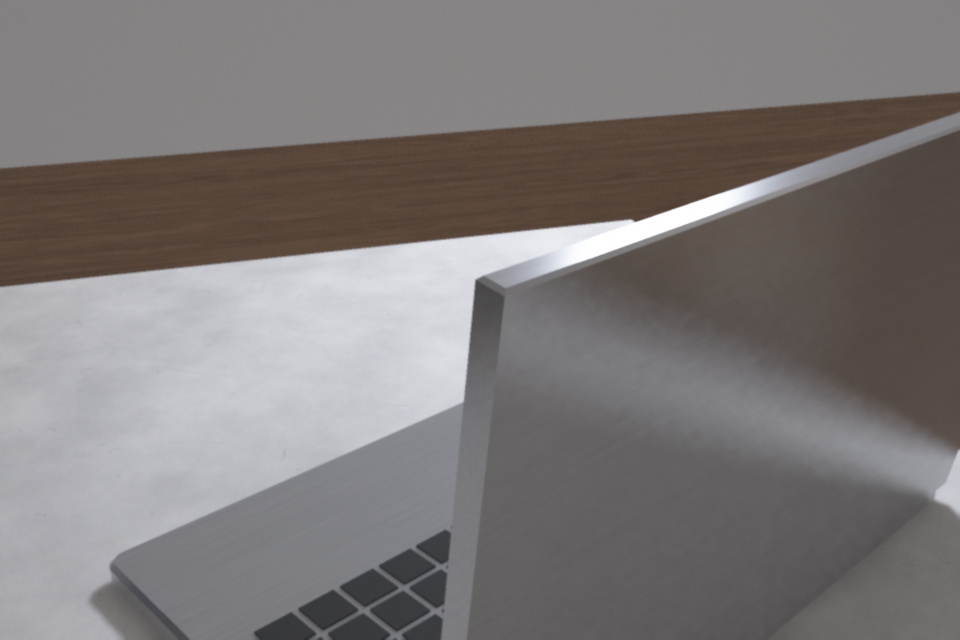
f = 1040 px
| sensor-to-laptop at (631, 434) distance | 24.4 centimeters |
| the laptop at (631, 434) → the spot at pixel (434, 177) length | 396.5 centimeters |
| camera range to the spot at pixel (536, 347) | 20.2 centimeters |
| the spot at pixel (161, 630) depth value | 38.8 centimeters |
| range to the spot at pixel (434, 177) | 415.7 centimeters |
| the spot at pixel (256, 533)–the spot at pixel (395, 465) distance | 7.6 centimeters |
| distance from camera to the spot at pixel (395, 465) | 48.2 centimeters |
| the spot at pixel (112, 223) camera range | 365.5 centimeters |
